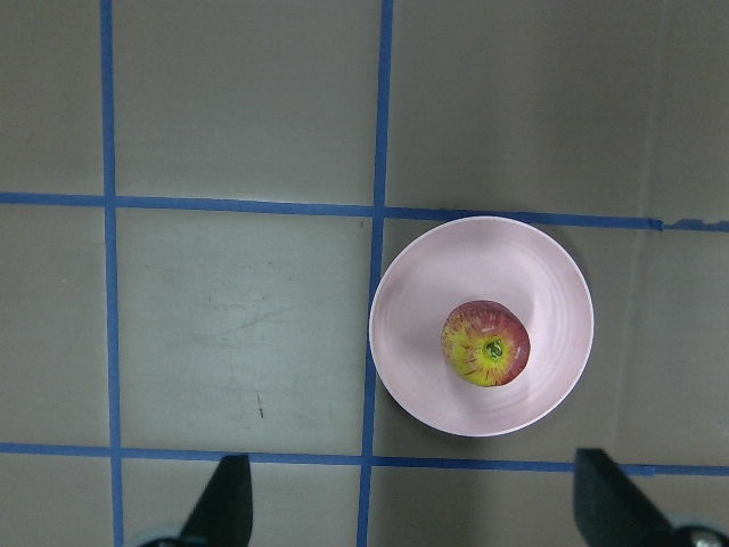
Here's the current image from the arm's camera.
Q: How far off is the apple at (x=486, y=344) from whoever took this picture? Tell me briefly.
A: Estimated at 420 millimeters.
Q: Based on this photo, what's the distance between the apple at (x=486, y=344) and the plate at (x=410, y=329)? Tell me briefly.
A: It's about 89 millimeters.
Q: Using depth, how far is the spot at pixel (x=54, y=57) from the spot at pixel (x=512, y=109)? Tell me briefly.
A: That's roughly 401 millimeters.
